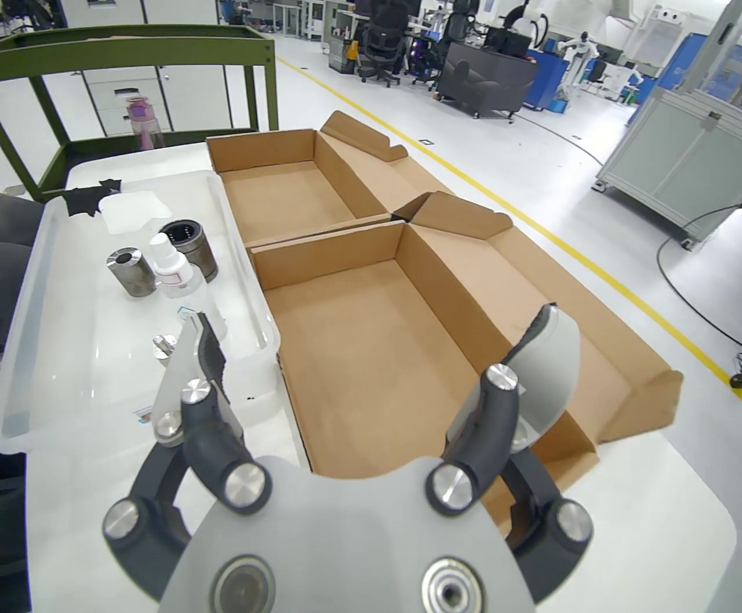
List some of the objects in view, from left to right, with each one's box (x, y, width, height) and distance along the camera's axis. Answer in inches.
- white cabinet: [61, 0, 171, 136], 62.8 in
- metal cylinder: [106, 247, 49, 51], 12.4 in
- pink water bottle: [127, 96, 38, 54], 29.3 in
- white plastic bottle: [150, 233, 77, 107], 9.6 in
- metal cylinder: [160, 219, 58, 63], 14.0 in
- open cardboard box: [207, 111, 241, 136], 21.0 in
- open cardboard box: [250, 192, 432, 297], 13.9 in
- black office chair: [358, 0, 50, 88], 135.4 in
- white robot: [503, 0, 47, 48], 106.2 in
- white robot: [557, 31, 42, 69], 166.6 in
- black office chair: [585, 59, 22, 32], 196.1 in

